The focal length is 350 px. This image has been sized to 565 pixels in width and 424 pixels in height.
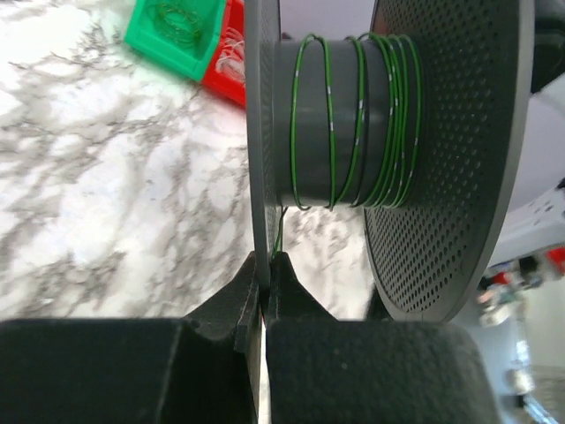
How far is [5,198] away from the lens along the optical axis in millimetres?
355

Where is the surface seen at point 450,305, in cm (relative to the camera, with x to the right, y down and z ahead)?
(6.3, 3.4, 13.1)

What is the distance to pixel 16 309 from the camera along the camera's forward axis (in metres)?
0.33

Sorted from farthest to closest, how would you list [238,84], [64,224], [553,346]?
[553,346] → [238,84] → [64,224]

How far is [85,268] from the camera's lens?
1.235 ft

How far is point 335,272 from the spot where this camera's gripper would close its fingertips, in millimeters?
487

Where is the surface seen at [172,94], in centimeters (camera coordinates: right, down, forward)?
(-17.8, -19.3, 54.4)

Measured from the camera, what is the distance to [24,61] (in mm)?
420

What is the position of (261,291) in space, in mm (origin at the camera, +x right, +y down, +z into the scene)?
(-7, 22, 102)

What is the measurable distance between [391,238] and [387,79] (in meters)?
0.08

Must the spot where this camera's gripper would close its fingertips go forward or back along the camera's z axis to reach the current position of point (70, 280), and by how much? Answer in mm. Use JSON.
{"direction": "forward", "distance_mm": 214}

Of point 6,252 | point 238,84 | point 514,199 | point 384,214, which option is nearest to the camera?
point 384,214

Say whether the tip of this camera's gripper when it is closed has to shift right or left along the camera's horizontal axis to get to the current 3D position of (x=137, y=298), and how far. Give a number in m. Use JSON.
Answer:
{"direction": "left", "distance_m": 0.165}

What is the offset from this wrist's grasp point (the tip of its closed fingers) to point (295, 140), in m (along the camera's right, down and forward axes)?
(0.011, -0.053, 0.006)

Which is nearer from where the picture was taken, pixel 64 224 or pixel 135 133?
pixel 64 224

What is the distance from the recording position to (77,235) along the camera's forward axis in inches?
15.11

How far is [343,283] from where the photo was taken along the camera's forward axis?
622 mm

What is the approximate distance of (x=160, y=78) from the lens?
1.773 ft

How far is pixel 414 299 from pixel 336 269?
1.546 feet

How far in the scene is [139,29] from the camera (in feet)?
1.61

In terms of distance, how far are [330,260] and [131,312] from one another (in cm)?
34.9

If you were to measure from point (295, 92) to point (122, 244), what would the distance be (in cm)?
33.9

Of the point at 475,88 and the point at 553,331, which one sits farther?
the point at 553,331

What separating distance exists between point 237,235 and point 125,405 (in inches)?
19.43

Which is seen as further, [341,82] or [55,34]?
[55,34]

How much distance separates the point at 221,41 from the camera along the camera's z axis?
0.55 m

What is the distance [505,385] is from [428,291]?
35.84 inches
